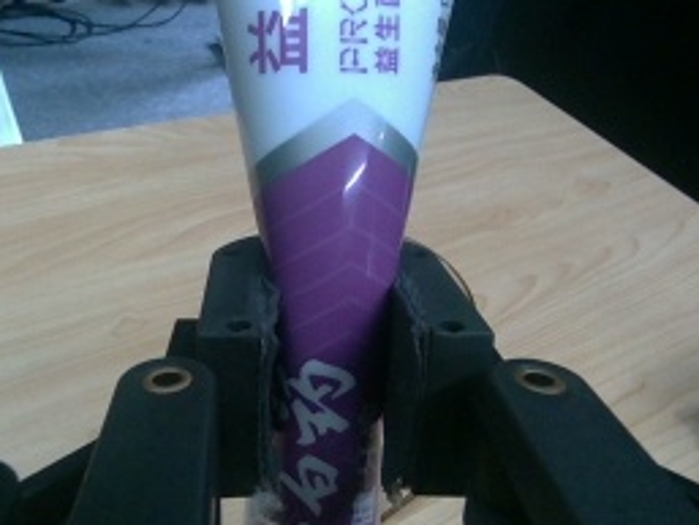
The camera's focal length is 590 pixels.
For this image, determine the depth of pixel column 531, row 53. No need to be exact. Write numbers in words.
Sixty-two inches.
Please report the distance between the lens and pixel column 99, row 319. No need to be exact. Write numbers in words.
Twelve inches.
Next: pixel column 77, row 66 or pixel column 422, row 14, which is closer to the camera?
Pixel column 422, row 14.
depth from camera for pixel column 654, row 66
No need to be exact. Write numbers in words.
Fifty-two inches.
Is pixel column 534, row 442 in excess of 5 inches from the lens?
No.
